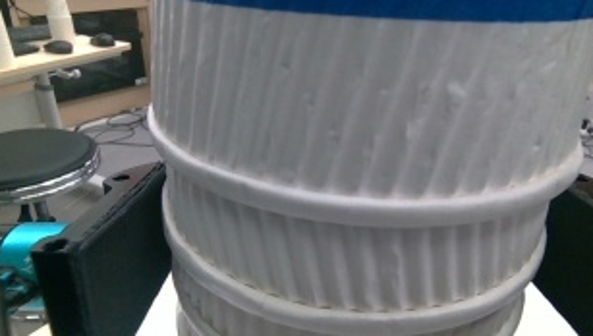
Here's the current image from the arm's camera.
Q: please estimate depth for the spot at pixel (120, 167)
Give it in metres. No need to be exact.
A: 2.05 metres
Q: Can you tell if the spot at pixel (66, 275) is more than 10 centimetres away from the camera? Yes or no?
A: no
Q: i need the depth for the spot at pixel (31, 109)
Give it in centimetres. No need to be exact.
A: 168 centimetres
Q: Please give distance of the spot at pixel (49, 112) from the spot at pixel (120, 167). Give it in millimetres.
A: 452 millimetres
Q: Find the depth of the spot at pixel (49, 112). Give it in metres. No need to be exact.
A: 1.67 metres
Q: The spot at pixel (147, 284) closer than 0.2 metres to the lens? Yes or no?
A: yes
